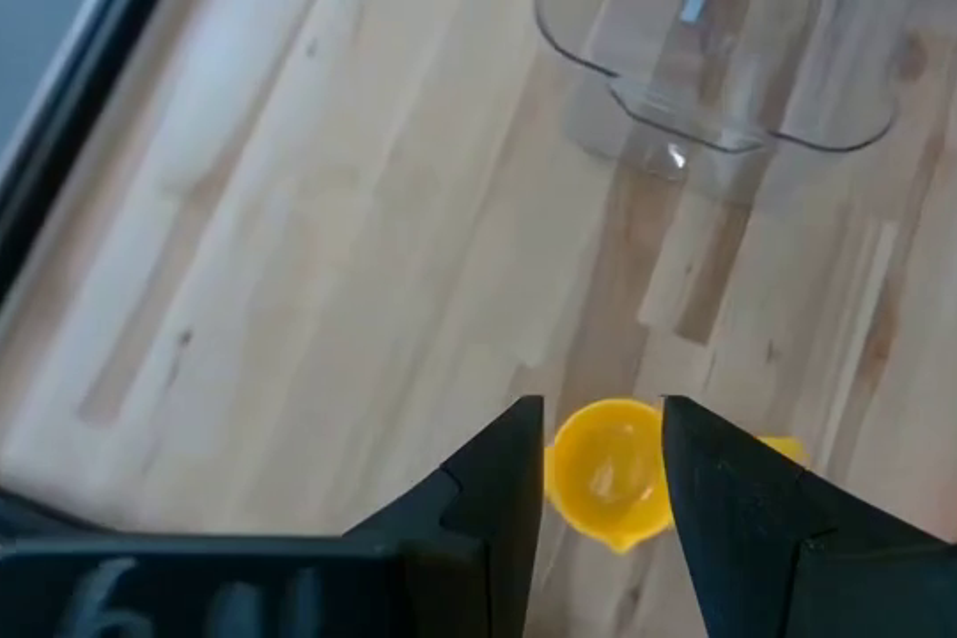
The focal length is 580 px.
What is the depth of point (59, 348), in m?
0.342
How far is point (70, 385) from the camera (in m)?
0.338
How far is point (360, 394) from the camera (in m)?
0.338
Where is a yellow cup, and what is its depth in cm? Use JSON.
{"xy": [608, 468], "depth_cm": 32.2}
